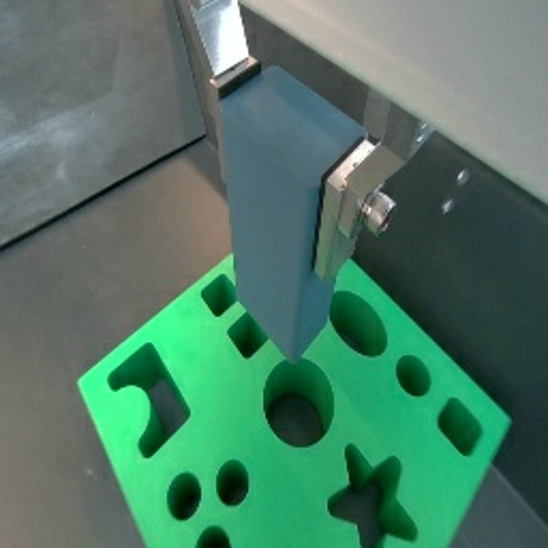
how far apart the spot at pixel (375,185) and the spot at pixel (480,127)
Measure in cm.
3.9
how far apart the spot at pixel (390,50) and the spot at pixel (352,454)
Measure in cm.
21.6
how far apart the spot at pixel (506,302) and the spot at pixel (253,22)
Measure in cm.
31.6
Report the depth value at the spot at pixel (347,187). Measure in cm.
10.8
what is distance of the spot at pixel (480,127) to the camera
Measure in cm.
6.6
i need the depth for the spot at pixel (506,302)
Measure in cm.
24.3
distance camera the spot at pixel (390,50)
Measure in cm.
7.3
